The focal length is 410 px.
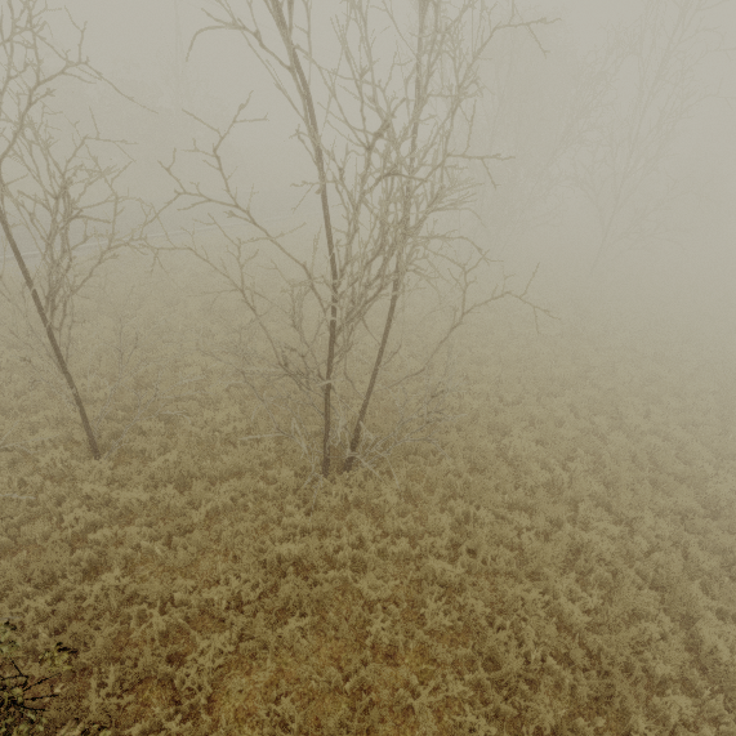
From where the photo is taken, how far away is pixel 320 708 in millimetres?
5775

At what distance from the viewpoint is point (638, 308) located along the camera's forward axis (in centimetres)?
2054

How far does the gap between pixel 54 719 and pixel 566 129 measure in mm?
25580

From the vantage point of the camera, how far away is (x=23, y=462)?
29.5 feet

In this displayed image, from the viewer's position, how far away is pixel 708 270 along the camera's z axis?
28.2 m

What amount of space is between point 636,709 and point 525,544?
9.64 feet

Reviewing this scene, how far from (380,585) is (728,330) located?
21.5 m

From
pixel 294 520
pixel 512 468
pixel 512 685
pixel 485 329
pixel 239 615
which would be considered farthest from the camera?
pixel 485 329

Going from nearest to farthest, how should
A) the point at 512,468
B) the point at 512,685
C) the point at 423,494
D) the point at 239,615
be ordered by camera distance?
the point at 512,685
the point at 239,615
the point at 423,494
the point at 512,468

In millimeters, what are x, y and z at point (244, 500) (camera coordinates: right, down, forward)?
(-2545, 2764, 8524)

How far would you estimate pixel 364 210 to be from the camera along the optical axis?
108 ft

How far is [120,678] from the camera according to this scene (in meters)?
5.62

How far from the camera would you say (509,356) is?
1449 cm

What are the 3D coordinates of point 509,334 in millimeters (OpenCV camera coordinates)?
(5838, -1339, 16789)

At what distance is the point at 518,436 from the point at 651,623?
519 centimetres

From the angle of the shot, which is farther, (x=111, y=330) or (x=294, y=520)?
(x=111, y=330)

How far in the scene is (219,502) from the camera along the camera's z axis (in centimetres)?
819

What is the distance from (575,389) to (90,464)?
1356cm

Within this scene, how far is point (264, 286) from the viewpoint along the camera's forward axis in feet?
57.6

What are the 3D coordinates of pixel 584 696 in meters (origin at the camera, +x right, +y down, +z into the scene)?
(3.30, 5.01, 6.01)

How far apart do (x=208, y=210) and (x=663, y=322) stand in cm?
2594

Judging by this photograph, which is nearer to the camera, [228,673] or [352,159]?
[228,673]

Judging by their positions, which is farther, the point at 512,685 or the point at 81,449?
the point at 81,449
